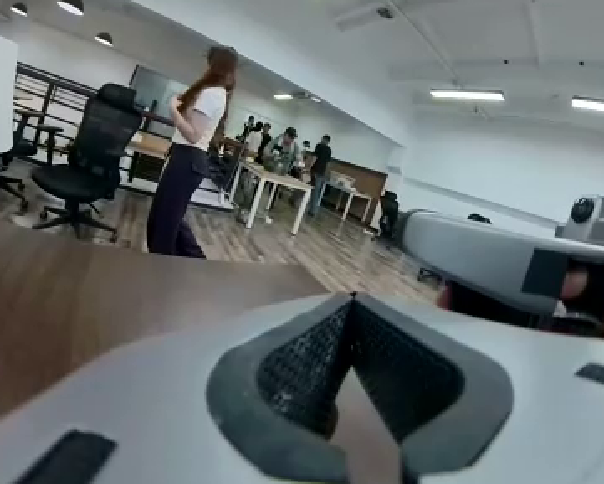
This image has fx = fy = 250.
How far apart, point to point, are the surface at column 383, row 121 and the surface at column 447, row 54? Answer in a sentence.
Going straight from the surface at column 383, row 121 to the surface at column 447, row 54 covers 6.4 feet.
Next: the surface at column 340, row 22 or the surface at column 350, row 108, which is closer to the camera? Answer in a sentence.
For the surface at column 340, row 22 versus the surface at column 350, row 108, closer to the camera is the surface at column 340, row 22.
How far do you reckon the surface at column 220, row 64 is from the surface at column 131, row 188? Answer in a sentence.
The segment joining the surface at column 220, row 64 and the surface at column 131, row 188 has a length of 7.7 feet.
is the camera less than 5 feet away from the surface at column 131, row 188
True or false?
false
Relative to the camera, is the surface at column 447, row 54 nearer than the surface at column 383, row 121? True or false?
true
Check: the surface at column 220, row 64 nearer than 1.8 feet to camera? True or false?
false
